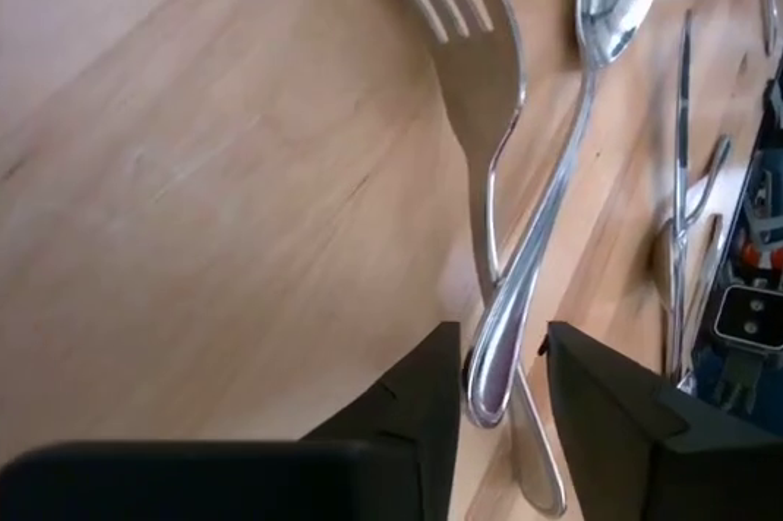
To avoid the spoon at (x=596, y=18), the gripper should sidestep left.
the depth move for the fork at (x=473, y=25) to reach the spoon at (x=596, y=18), relative to the camera, is farther
Left/right direction to push the spoon at (x=596, y=18) to the fork at (x=473, y=25): left.
